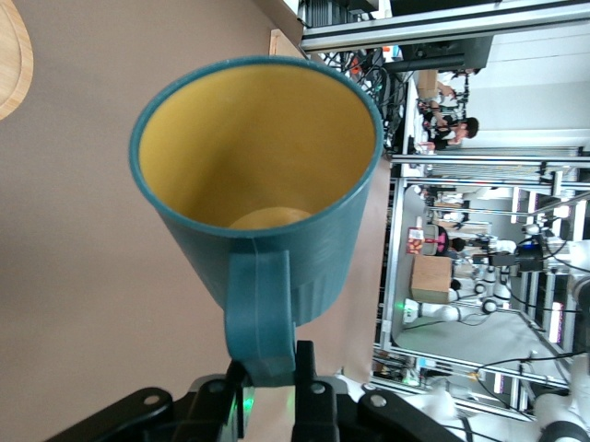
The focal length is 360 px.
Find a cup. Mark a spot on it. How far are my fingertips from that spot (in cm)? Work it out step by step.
Where the fingertips would meet: pixel (275, 359), depth ≈ 16.4 cm
Cup: pixel (268, 184), depth ≈ 17.5 cm
Forward = object depth − fingertip depth = 17.5 − 16.4 = 1.1 cm
Right of the fingertips ≈ -0.4 cm
Down from the fingertips ≈ -8.2 cm
Straight-line distance = √(forward² + right² + down²) = √(1.1² + (-0.4)² + (-8.2)²) = 8.3 cm
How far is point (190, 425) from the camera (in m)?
0.092
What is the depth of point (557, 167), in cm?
161.4
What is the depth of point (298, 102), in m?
0.143
